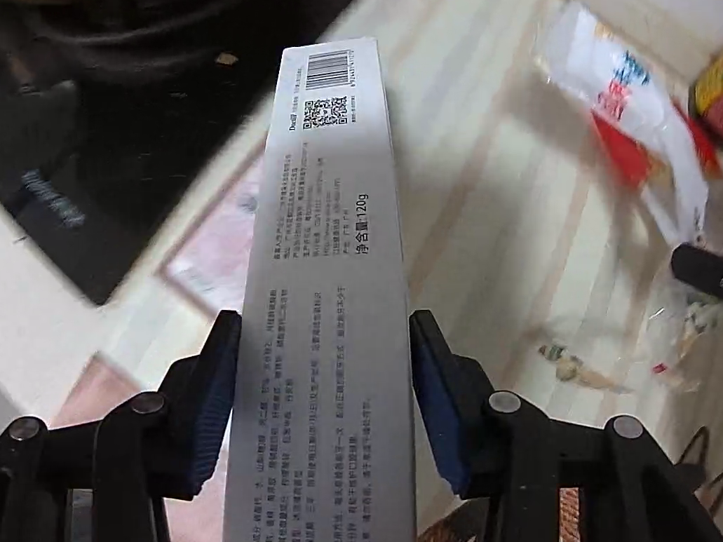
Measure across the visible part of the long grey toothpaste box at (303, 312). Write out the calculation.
Actual size ~ 4.8 cm
Edge pixels: (243, 309), (408, 318)
Size in the image = sqrt((408 - 243)**2 + (318 - 309)**2) = 165 px
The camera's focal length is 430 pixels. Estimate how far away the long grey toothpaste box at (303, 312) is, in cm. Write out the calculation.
Distance = focal length * actual size / size in the image = 430 * 4.8 / 165 = 12.5 cm
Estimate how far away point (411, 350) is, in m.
0.110
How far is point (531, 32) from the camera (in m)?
0.338
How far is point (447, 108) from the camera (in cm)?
29.9
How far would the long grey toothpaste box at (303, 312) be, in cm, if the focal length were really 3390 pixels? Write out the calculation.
Distance = focal length * actual size / size in the image = 3390 * 4.8 / 165 = 98.6 cm
